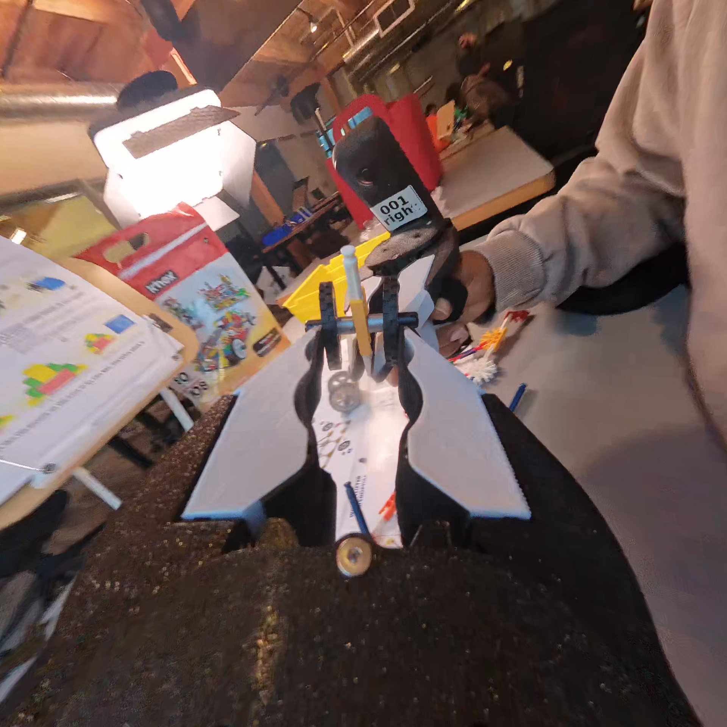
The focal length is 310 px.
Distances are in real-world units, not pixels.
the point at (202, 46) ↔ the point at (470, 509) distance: 4938mm.
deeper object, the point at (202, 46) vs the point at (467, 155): The point at (202, 46).
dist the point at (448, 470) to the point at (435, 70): 6776mm.
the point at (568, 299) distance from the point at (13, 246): 740mm.
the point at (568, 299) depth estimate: 355mm.
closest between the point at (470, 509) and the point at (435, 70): The point at (470, 509).
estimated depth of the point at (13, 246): 428mm.
